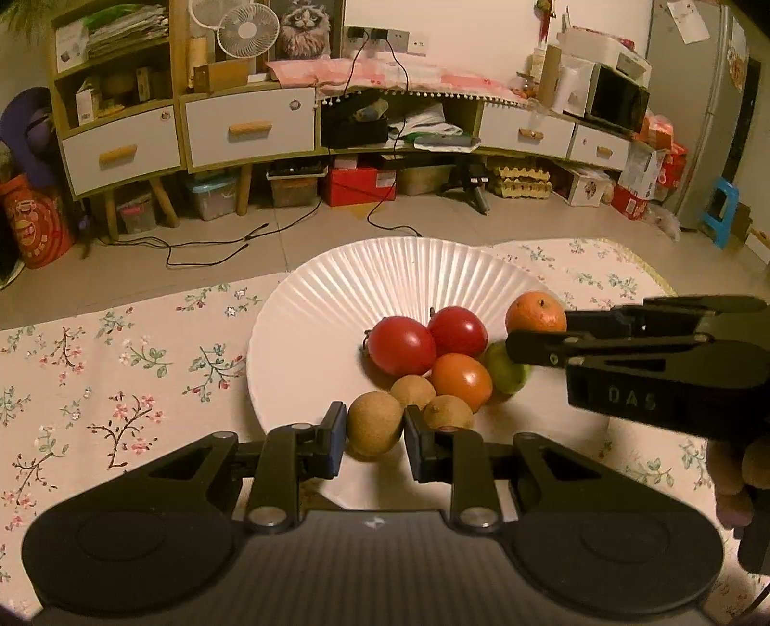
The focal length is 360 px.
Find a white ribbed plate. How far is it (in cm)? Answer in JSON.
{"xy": [337, 289], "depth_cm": 23.4}
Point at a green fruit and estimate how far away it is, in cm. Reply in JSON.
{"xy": [506, 371], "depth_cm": 19.1}
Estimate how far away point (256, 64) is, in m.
0.830
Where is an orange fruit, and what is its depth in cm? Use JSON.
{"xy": [461, 379], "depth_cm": 18.8}
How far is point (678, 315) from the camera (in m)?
0.134
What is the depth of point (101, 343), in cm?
21.3
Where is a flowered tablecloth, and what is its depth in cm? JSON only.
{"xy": [121, 385], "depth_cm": 19.2}
